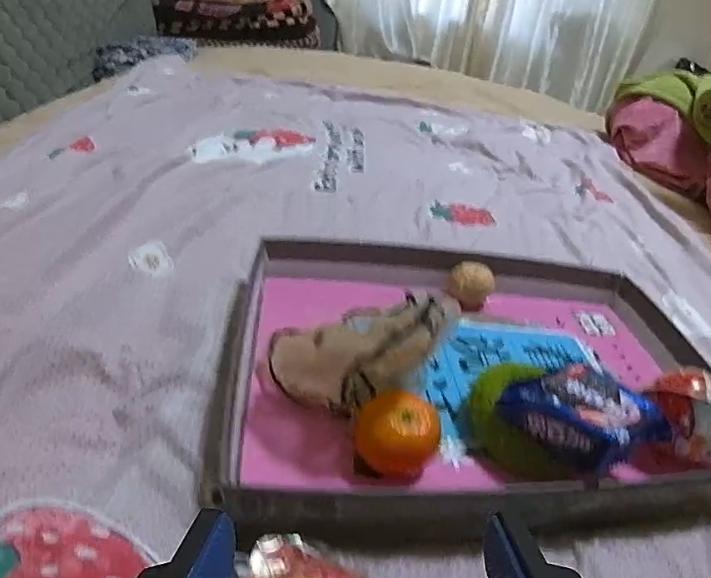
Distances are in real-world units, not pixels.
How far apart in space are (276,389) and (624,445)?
0.175 meters

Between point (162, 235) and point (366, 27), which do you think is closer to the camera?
point (162, 235)

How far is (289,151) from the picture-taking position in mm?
601

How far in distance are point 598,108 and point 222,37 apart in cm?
223.3

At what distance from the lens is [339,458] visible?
23.0 cm

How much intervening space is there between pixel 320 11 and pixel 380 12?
339 mm

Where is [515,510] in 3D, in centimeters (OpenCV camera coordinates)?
(6.7, 8.9, 19.1)

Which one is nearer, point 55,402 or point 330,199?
point 55,402

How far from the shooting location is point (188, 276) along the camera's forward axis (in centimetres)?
35.1

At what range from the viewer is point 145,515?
0.612 ft

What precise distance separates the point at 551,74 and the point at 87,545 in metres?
3.150

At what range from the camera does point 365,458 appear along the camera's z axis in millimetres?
217

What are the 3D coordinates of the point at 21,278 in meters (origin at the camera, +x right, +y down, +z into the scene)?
(-0.242, -0.019, 0.319)

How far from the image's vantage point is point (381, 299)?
14.35 inches

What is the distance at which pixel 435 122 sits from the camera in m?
0.820

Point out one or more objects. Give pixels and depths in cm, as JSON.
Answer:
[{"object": "tan plush toy", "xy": [351, 360], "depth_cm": 21.4}, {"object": "blue cookie pack", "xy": [581, 416], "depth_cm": 20.7}, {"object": "walnut", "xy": [470, 284], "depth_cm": 36.0}]

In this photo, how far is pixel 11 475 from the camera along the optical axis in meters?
0.188
